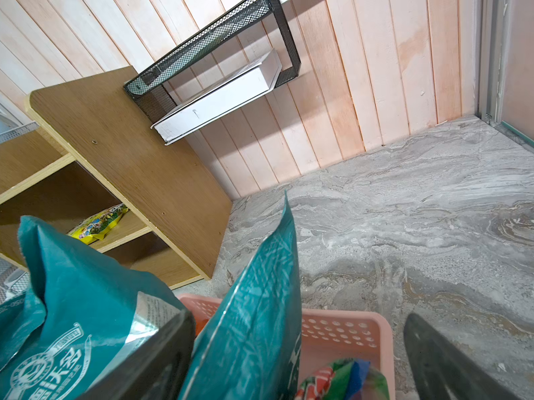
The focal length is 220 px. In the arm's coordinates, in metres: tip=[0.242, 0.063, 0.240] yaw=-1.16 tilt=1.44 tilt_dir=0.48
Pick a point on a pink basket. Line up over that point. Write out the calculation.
Pink basket: pixel (338, 334)
Where the gripper would land: (349, 383)
Gap right in the picture ≈ -0.038 m
Gap up in the picture ≈ 0.084 m
Picture right, in the arm's axes = (cos(yaw), sin(yaw)) = (cos(-1.16), sin(-1.16)) = (0.399, -0.917)
Picture up, in the arm's axes = (-sin(yaw), cos(yaw)) = (0.917, 0.399)
Move = gap right * picture right + gap up * picture up = -0.038 * (0.399, -0.917) + 0.084 * (0.917, 0.399) = (0.062, 0.068) m
Target = tip + move = (0.242, 0.063) + (0.062, 0.068) = (0.304, 0.131) m
Distance to move = sqrt(0.062^2 + 0.068^2) = 0.092 m
Lined up before moving (within 0.02 m)? 0.092 >= 0.02, so no
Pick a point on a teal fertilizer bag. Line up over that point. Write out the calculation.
Teal fertilizer bag: pixel (91, 309)
Where the gripper would land: (349, 383)
Gap right in the picture ≈ -0.202 m
Gap up in the picture ≈ 0.056 m
Picture right, in the arm's axes = (cos(yaw), sin(yaw)) = (cos(-1.16), sin(-1.16)) = (0.399, -0.917)
Picture up, in the arm's axes = (-sin(yaw), cos(yaw)) = (0.917, 0.399)
Move = gap right * picture right + gap up * picture up = -0.202 * (0.399, -0.917) + 0.056 * (0.917, 0.399) = (-0.029, 0.208) m
Target = tip + move = (0.242, 0.063) + (-0.029, 0.208) = (0.213, 0.271) m
Distance to move = sqrt((-0.029)^2 + 0.208^2) = 0.210 m
Lined up before moving (within 0.02 m)? 0.210 >= 0.02, so no
